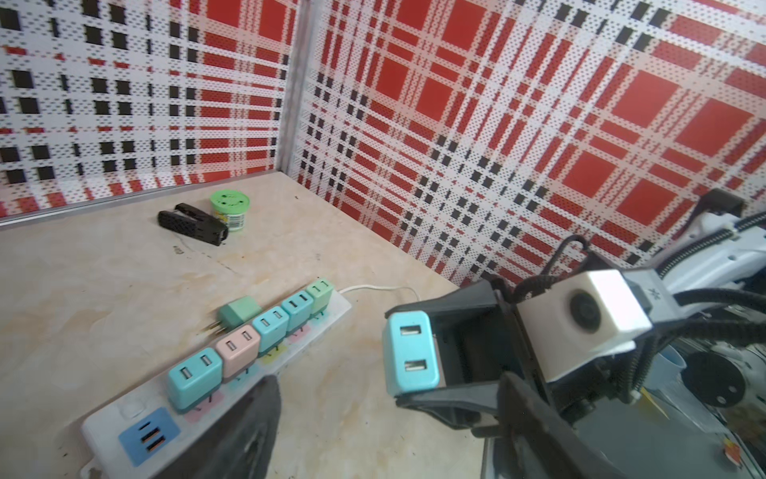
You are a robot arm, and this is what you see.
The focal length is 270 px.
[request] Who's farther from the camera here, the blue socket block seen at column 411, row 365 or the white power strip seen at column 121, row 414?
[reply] The white power strip
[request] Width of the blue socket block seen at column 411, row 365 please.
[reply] 1.2 inches
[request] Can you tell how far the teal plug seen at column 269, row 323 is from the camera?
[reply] 12.8 inches
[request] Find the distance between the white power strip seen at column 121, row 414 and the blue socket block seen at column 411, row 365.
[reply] 11.6 inches
